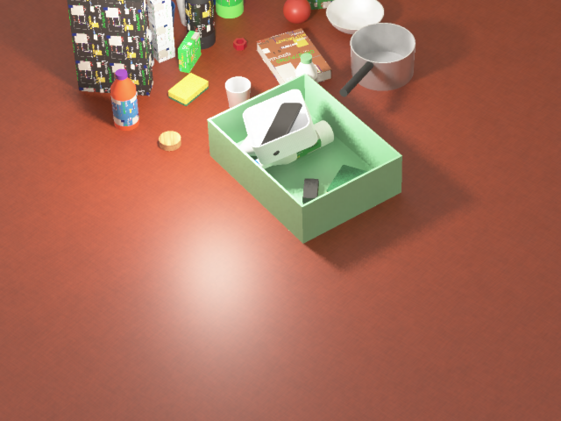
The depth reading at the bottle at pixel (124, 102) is 4.80 meters.
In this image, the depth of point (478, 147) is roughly 4.78 meters.
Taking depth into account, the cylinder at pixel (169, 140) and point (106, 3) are 0.38 meters apart.
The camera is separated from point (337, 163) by 4.75 meters.
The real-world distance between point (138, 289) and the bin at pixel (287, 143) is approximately 0.52 meters.
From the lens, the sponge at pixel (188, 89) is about 4.94 meters away.
